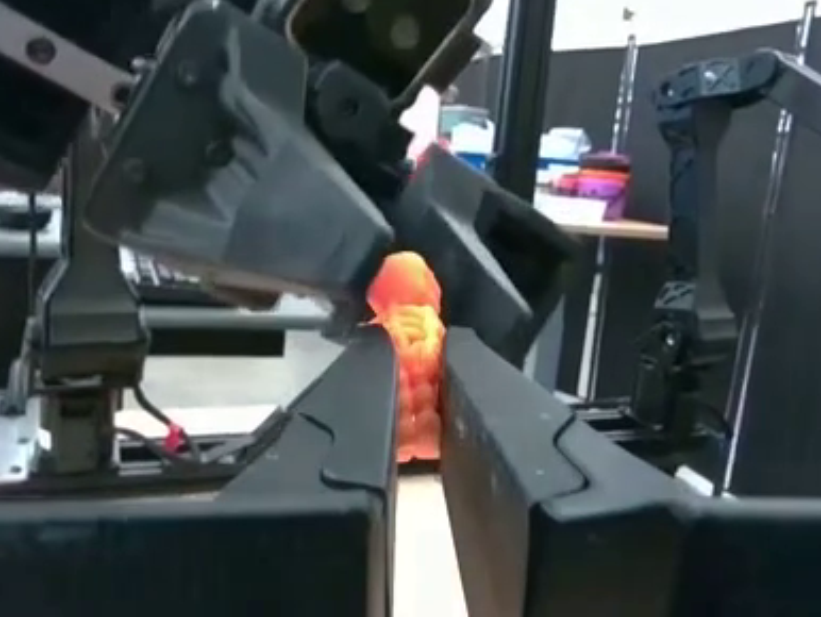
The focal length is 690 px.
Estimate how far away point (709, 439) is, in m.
0.75
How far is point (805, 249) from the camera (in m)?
2.21
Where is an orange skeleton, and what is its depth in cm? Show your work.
Location: (403, 294)
Opposite edges: (399, 254), (421, 457)
Span in pixels = √((421 − 399)² + (457 − 254)²) = 204 px
Actual span ≈ 3.1 cm
Depth = focal length × actual span / span in pixels = 690 × 3.1 / 204 = 10.5 cm
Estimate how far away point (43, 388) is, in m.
0.51
